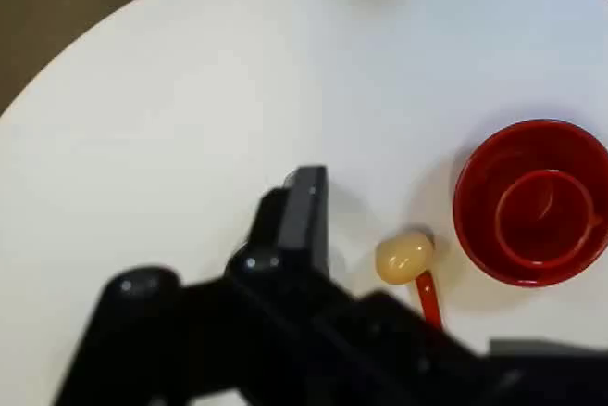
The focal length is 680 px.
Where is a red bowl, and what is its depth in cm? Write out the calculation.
Location: (538, 145)
Edge pixels: (537, 120), (537, 287)
Span in the image = 287 - 120 = 167 px
Real span ≈ 15.6 cm
Depth = focal length × real span / span in the image = 680 × 15.6 / 167 = 63.5 cm
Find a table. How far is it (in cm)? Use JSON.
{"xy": [113, 135], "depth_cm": 64.4}
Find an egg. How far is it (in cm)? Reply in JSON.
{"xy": [404, 258], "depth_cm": 64.7}
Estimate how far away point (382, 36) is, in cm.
65.1
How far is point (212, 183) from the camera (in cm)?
66.0
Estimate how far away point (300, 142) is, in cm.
66.1
